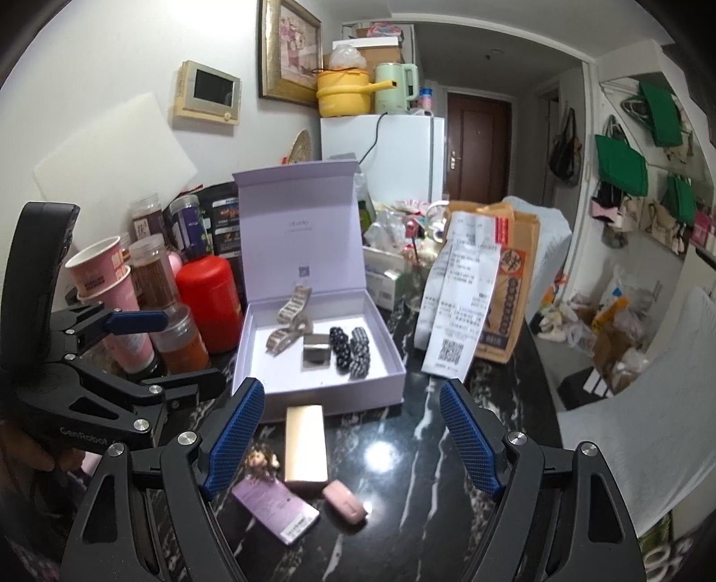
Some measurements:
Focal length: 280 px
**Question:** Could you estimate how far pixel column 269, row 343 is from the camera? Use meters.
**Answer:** 0.445m

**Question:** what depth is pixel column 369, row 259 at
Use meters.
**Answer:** 0.560m

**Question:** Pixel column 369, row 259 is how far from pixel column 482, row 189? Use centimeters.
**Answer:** 365.2cm

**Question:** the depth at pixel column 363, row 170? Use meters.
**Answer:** 1.031m

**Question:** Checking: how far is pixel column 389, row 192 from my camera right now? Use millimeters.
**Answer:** 1055mm

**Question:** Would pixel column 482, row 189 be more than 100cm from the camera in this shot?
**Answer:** yes

